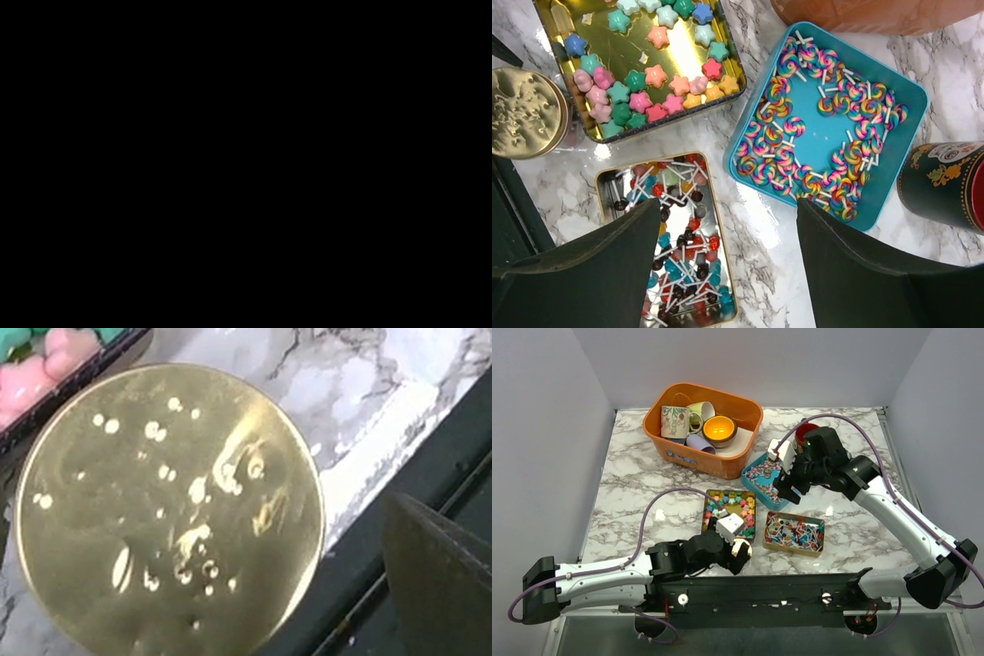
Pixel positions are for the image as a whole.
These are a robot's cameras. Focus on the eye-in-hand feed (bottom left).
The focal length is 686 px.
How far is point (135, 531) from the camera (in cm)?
17.7
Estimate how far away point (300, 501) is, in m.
0.18
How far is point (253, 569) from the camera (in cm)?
18.0
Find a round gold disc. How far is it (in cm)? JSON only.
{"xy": [170, 519], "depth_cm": 17.8}
